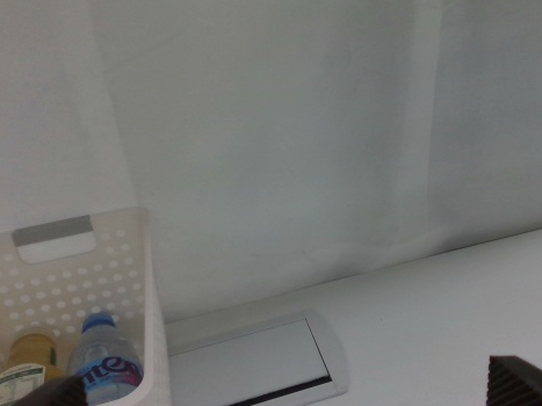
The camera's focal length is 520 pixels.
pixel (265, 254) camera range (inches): 22.4
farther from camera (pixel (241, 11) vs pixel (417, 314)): pixel (417, 314)
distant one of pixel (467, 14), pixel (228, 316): pixel (228, 316)
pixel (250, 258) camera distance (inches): 22.3
